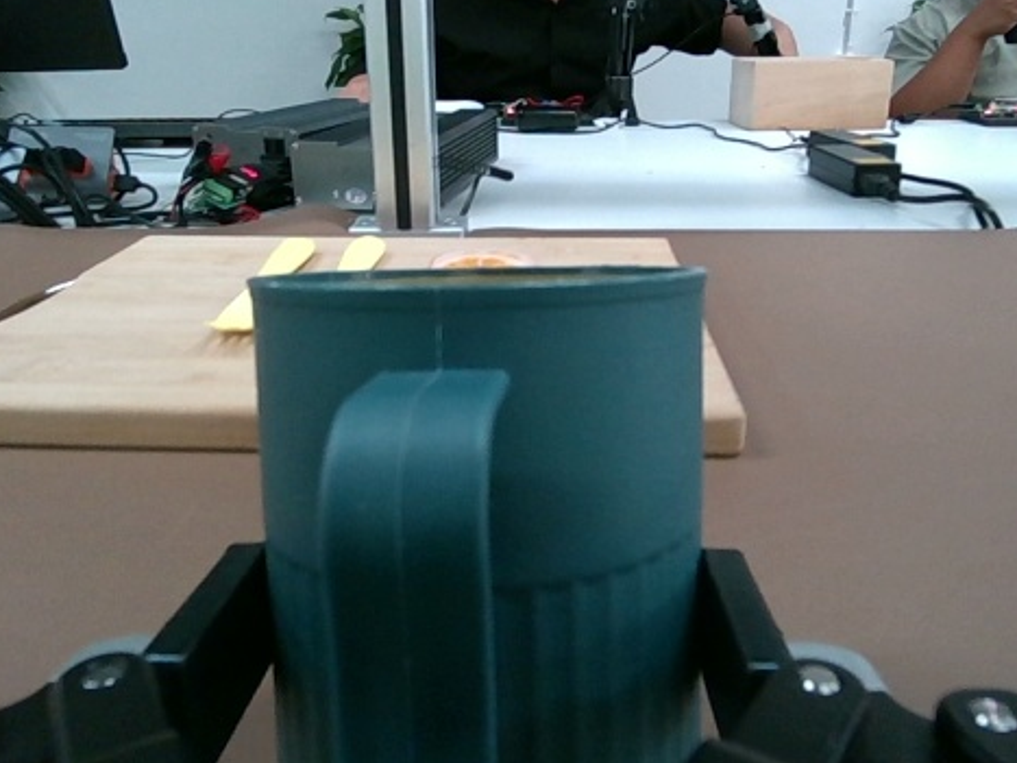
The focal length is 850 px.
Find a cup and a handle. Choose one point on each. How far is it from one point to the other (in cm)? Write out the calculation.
Cup: at (480, 437), depth ≈ 10.0 cm
Handle: at (408, 458), depth ≈ 9.7 cm
Gap in the image plane ≈ 0.8 cm
Depth gap = 10.0 - 9.7 = 0.3 cm
Total distance = sqrt(gap in the image plane^2 + depth gap^2) = sqrt(0.8^2 + 0.3^2) = 0.9 cm
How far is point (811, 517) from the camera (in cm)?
27.0
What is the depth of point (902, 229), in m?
0.634
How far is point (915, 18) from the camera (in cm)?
157.3
